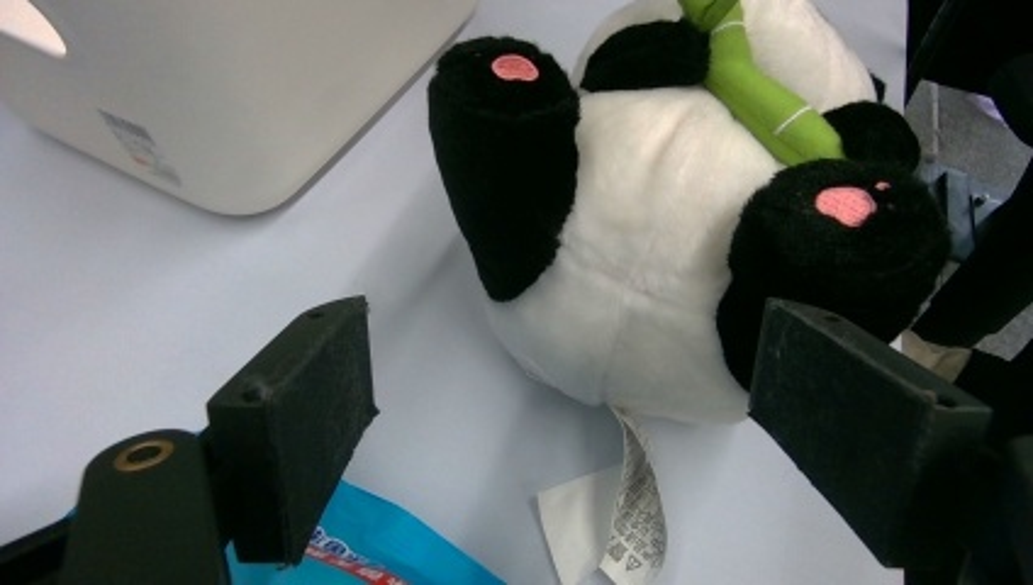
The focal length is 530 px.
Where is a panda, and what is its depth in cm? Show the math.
Pixel: (644, 220)
Edge pixels: (479, 271), (907, 128)
Span in the image = √((907 - 479)² + (271 - 128)²) = 451 px
True span ≈ 14.5 cm
Distance from the camera = focal length × true span / span in the image = 530 × 14.5 / 451 = 17.0 cm
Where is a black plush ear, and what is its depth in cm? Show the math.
Pixel: (654, 54)
Edge pixels: (588, 59), (708, 50)
Span in the image = √((708 - 588)² + (59 - 50)²) = 120 px
True span ≈ 4.3 cm
Distance from the camera = focal length × true span / span in the image = 530 × 4.3 / 120 = 19.0 cm
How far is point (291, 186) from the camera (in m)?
0.258
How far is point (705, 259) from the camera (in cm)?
15.8
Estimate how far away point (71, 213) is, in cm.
25.7
